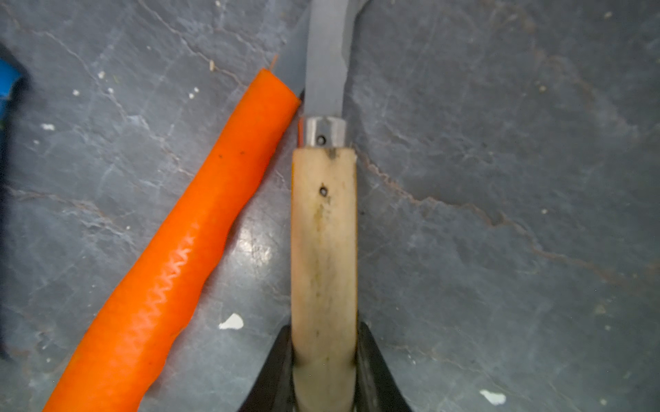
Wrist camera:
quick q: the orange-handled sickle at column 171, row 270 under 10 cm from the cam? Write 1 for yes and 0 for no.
1
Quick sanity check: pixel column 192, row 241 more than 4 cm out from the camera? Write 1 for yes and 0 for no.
1
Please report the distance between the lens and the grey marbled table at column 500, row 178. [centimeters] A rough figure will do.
8
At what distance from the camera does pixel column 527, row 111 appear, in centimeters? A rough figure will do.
8
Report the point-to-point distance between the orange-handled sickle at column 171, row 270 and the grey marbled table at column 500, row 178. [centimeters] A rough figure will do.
12
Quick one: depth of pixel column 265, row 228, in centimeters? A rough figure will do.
9
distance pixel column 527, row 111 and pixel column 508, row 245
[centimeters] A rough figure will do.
5
